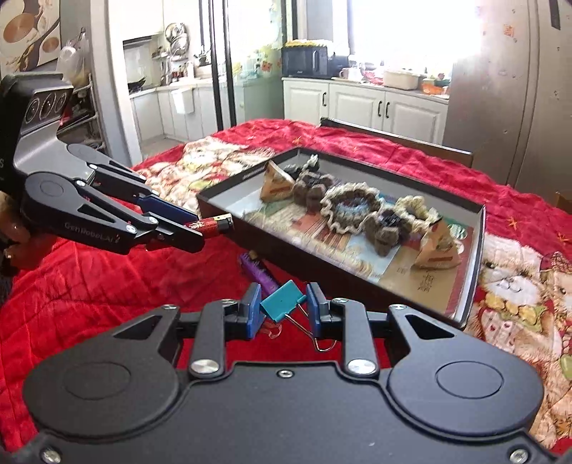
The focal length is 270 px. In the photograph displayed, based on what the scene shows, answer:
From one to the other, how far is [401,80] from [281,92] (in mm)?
1121

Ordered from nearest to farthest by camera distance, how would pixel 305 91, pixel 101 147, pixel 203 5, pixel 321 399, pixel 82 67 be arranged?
pixel 321 399, pixel 82 67, pixel 101 147, pixel 305 91, pixel 203 5

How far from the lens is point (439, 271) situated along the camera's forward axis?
0.796ft

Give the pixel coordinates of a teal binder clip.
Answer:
(282, 303)

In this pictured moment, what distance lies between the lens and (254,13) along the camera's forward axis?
66.21 inches

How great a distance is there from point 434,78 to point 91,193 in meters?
1.936

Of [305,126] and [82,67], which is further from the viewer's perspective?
[82,67]

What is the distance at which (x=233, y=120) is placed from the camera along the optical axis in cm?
192.4

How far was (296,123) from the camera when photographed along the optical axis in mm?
670

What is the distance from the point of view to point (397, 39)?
159.3 centimetres

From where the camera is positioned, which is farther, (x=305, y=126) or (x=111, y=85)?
(x=111, y=85)

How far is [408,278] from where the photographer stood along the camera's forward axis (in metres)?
0.241

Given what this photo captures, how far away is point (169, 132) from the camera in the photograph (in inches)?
130.94

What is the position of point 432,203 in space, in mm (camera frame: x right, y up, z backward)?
(207, 30, -332)

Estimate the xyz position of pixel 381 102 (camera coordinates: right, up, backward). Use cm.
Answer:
(65.4, 83.0, -157.4)

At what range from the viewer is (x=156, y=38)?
9.532 ft

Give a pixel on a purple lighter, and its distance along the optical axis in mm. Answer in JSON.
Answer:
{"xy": [257, 271], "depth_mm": 257}

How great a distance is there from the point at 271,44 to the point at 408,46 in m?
1.154

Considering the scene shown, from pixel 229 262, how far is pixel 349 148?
0.374m
